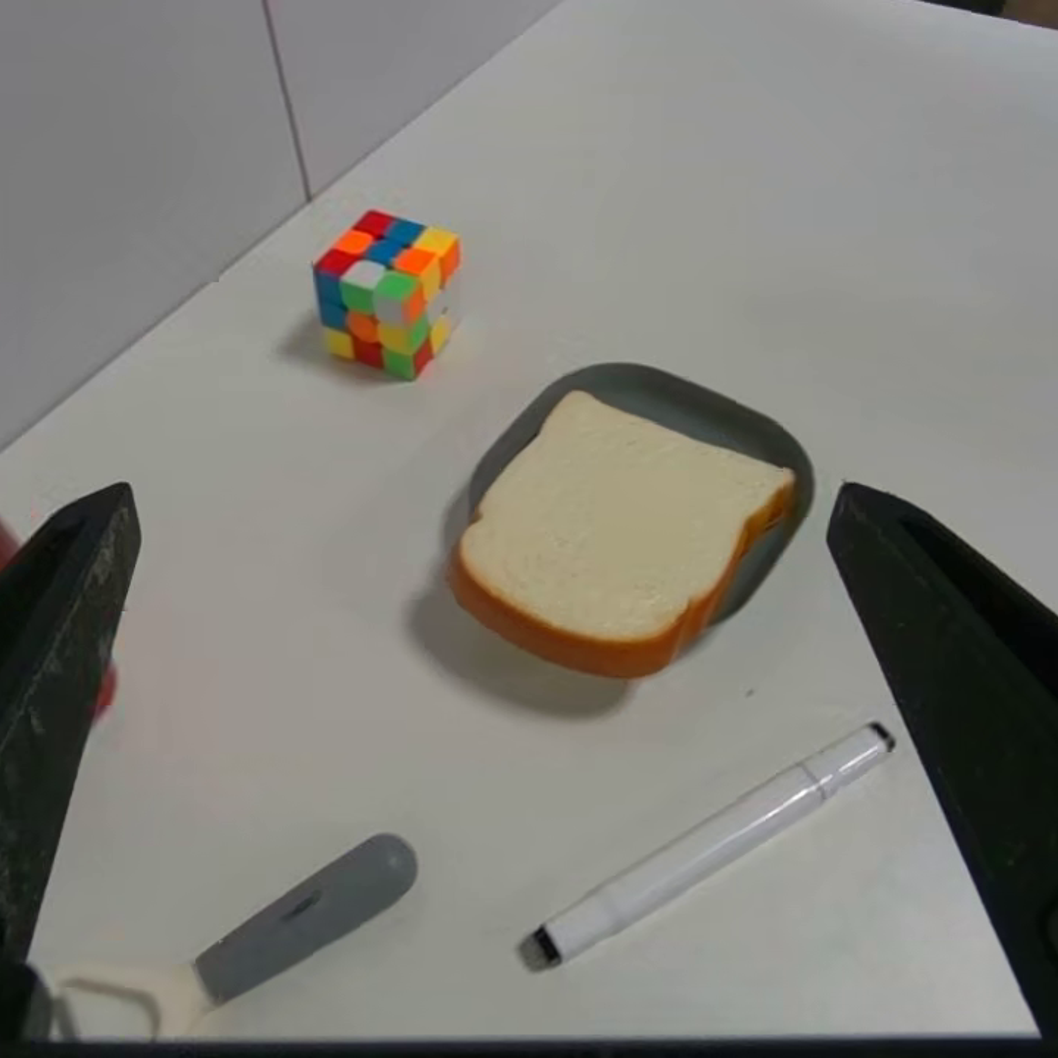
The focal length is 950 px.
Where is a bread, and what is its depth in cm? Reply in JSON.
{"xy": [625, 512], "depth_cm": 38.2}
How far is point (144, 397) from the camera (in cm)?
51.5
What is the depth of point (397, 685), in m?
0.396
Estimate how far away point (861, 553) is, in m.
0.116
